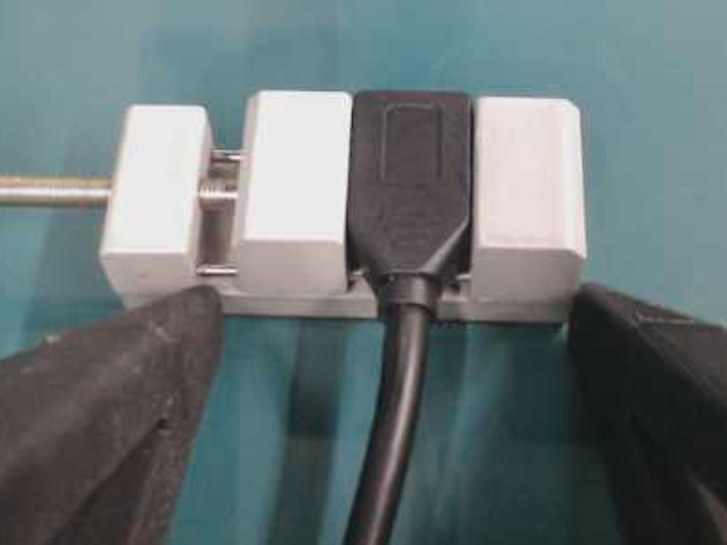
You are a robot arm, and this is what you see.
If you stretched a string from the spot at pixel [257, 63] straight to the spot at pixel [656, 322], how long would it be? No need to be exact. Write numbers in words.
seventy-seven millimetres
Is it the case that the spot at pixel [372, 533] lies farther from the camera than the spot at pixel [511, 15]?
no
Would the spot at pixel [656, 322] be more than 70 millimetres from the camera in this shot?
yes
Tell me if the spot at pixel [257, 63] is beyond 300 millimetres from the camera.
no
nearer the camera? the spot at pixel [412, 436] or the spot at pixel [612, 19]
the spot at pixel [412, 436]
